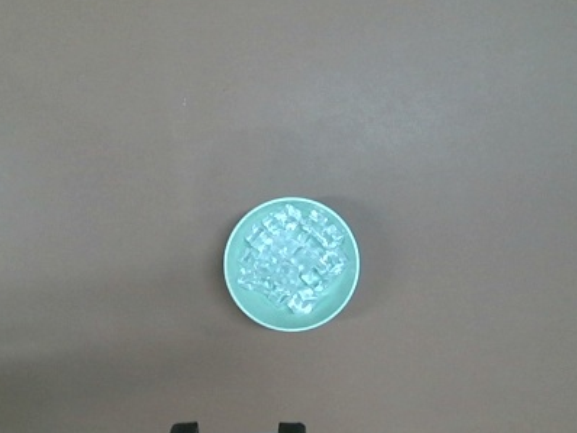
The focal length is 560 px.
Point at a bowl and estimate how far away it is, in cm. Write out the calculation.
Location: (293, 267)
Edge pixels: (223, 264), (360, 264)
Size in pixels = 360 - 223 = 137 px
Actual size ~ 13.6 cm
Depth = focal length * actual size / size in pixels = 560 * 13.6 / 137 = 55.6 cm
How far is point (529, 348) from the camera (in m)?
0.613
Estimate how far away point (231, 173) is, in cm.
59.8
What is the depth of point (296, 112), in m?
0.590
